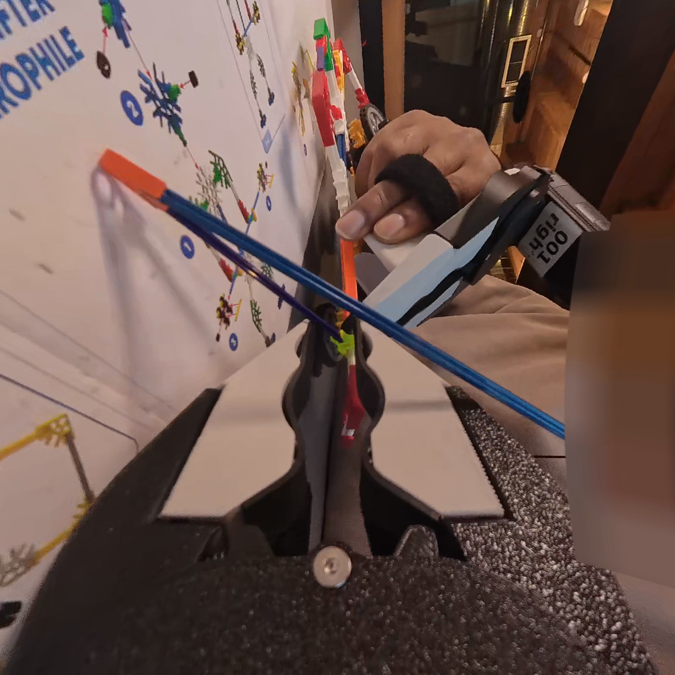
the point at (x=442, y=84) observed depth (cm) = 314.2
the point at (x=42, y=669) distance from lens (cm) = 4.2
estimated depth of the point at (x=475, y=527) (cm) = 5.9
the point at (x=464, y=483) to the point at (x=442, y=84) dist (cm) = 395.8
